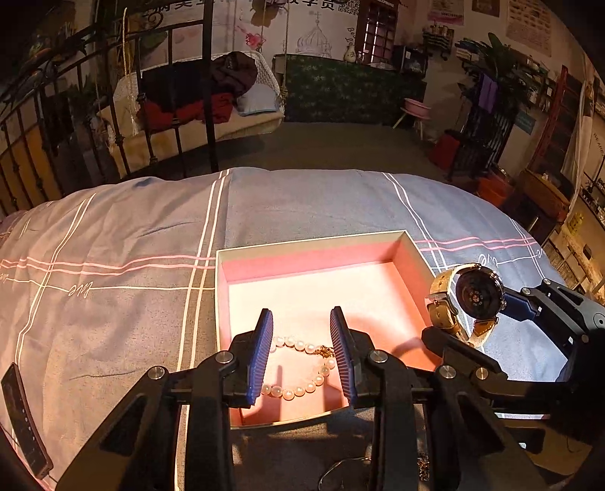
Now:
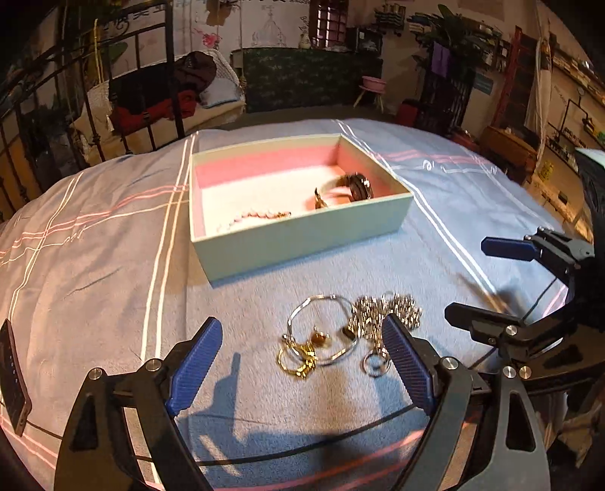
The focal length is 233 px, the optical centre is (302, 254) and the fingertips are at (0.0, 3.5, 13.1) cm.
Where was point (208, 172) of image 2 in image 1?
[237, 266]
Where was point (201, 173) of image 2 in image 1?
[229, 267]
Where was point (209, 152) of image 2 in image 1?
[240, 248]
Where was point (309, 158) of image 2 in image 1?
[360, 255]
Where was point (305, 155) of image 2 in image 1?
[356, 253]
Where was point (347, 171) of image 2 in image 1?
[404, 279]
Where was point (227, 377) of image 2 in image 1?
out of view
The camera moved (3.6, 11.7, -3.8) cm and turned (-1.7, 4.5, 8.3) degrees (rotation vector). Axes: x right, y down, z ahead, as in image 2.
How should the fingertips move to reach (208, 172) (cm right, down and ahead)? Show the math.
In image 1: (237, 266)
Lens distortion: too large to triangulate
Depth by eye ≈ 25.4 cm
Right of the camera ≈ -11.5 cm
Down from the camera ≈ -10.1 cm
From the fingertips = (right, down, depth) − fingertips = (-11.5, -10.1, 25.4) − (0.0, 3.5, 13.1) = (-11.5, -13.6, 12.3) cm
Between the fingers? no
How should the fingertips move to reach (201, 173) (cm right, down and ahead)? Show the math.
In image 1: (229, 267)
Lens distortion: too large to triangulate
Depth by eye ≈ 25.3 cm
Right of the camera ≈ -12.3 cm
Down from the camera ≈ -9.9 cm
From the fingertips = (right, down, depth) − fingertips = (-12.3, -9.9, 25.3) − (0.0, 3.5, 13.1) = (-12.3, -13.4, 12.2) cm
Between the fingers? no
